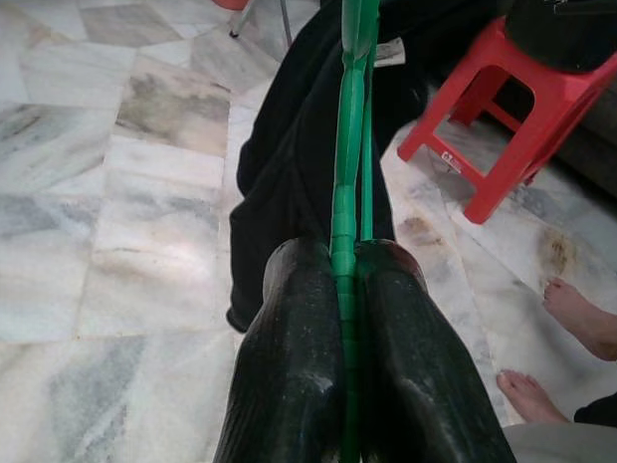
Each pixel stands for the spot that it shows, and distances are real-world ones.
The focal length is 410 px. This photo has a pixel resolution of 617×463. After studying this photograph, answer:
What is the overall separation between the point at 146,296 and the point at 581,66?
3.509 feet

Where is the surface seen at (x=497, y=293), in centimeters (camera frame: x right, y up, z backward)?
(51.4, -16.8, -108.8)

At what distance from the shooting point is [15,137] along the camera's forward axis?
1.056 m

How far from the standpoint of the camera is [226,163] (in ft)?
3.723

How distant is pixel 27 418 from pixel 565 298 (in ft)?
3.801

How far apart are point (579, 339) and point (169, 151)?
3.728 feet

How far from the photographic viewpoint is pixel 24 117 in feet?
3.602

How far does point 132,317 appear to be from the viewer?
0.860 meters

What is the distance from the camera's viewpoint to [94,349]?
0.812m

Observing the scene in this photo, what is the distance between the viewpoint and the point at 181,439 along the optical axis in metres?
0.760

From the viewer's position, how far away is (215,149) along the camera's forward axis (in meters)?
1.158

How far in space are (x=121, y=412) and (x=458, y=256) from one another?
90.6cm

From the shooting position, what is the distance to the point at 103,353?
2.661ft

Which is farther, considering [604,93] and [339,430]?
[604,93]

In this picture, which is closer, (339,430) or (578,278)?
(339,430)

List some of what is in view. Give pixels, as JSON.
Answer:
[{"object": "green hanger", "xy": [347, 191]}]

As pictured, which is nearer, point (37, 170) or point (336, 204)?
point (336, 204)

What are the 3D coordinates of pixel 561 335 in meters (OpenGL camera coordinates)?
(0.668, -0.273, -1.051)
